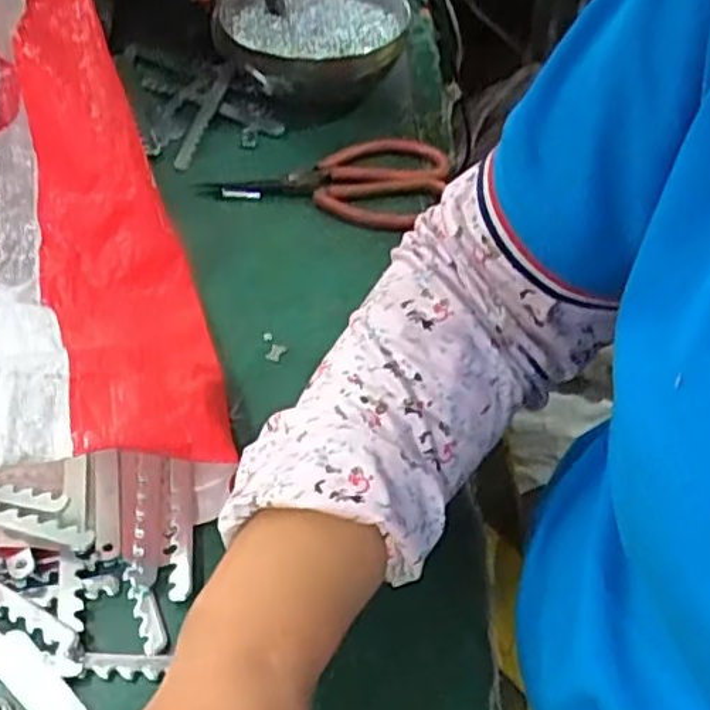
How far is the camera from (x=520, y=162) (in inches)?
13.38

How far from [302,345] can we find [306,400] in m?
0.162

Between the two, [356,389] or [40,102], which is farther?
[40,102]

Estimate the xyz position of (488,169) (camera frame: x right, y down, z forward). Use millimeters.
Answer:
(57, -79, 357)

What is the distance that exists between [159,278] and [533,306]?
10.44 inches

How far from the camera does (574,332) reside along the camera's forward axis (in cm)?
35.3

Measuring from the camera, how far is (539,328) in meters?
0.349

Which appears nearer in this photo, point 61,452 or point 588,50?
point 588,50

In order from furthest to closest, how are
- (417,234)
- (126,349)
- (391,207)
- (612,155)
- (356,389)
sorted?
1. (391,207)
2. (126,349)
3. (417,234)
4. (356,389)
5. (612,155)

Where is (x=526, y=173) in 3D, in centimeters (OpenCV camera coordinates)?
(6.9, -7.3, 33.7)

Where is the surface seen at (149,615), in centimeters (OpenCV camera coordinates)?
(-9.8, 12.4, 36.9)

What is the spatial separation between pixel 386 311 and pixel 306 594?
13.1cm

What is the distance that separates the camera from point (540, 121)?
0.331 meters

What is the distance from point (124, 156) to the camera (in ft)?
1.599

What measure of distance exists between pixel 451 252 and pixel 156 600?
213 mm

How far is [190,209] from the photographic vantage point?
0.580 meters

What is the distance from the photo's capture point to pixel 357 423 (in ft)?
1.071

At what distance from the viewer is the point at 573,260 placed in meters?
0.324

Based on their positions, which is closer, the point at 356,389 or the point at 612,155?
the point at 612,155

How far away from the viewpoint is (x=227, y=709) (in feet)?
0.851

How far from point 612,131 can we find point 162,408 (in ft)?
0.777

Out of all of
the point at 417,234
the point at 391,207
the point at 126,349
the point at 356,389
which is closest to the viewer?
the point at 356,389

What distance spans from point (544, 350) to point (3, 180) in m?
0.317
